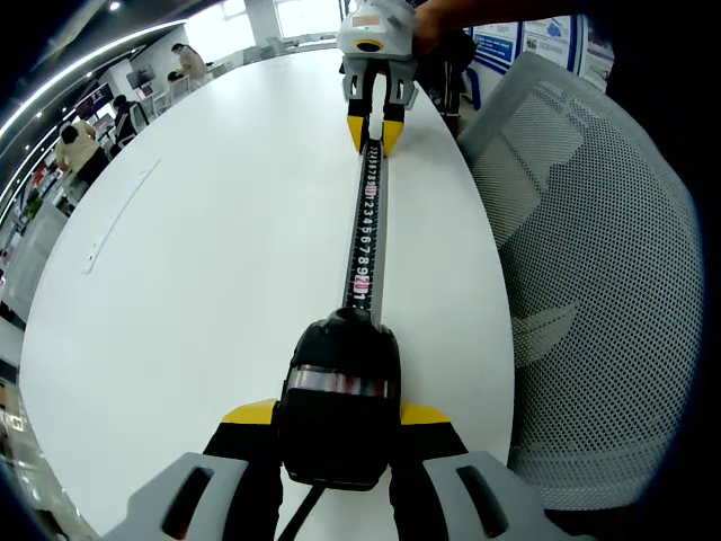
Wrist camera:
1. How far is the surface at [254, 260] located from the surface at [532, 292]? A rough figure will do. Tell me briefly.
Between the surface at [254, 260] and the surface at [532, 292], the distance is 26 centimeters.
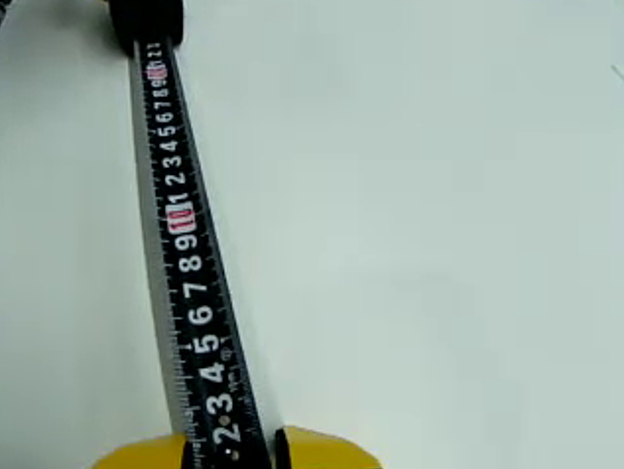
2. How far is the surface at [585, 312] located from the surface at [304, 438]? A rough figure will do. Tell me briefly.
Between the surface at [585, 312] and the surface at [304, 438], the distance is 16 centimeters.
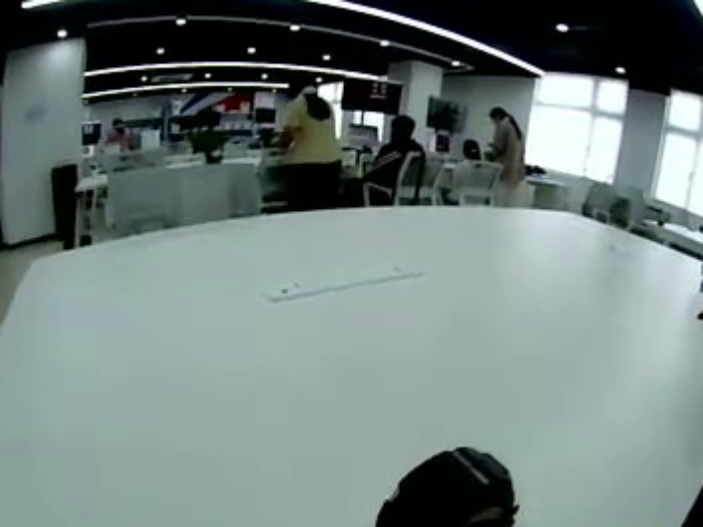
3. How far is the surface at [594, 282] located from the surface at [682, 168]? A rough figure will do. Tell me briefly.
Between the surface at [594, 282] and the surface at [682, 168], the distance is 509 centimeters.
